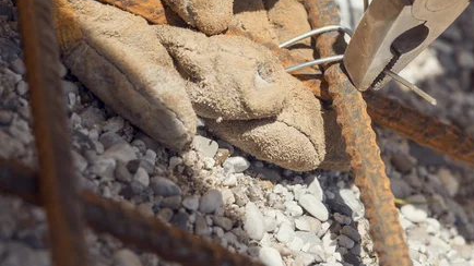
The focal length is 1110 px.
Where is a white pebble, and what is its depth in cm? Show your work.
Pixel: (253, 222)
Opposite edges: (250, 203), (257, 240)
Span in pixels = √((257 - 250)² + (240 - 203)²) = 38 px
True span ≈ 1.4 cm
Distance from the camera = focal length · true span / span in pixels = 1110 · 1.4 / 38 = 40.9 cm
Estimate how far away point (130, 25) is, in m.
0.391
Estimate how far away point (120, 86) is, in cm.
38.0
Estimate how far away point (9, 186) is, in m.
0.327
